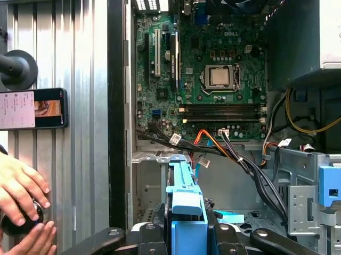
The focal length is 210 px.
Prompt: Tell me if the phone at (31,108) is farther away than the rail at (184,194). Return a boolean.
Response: true

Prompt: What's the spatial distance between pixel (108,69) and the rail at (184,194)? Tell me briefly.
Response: They're about 17.9 centimeters apart.

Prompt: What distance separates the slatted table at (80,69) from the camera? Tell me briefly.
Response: It's about 42.3 centimeters away.

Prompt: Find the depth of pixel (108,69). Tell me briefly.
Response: Depth: 24.6 centimeters.

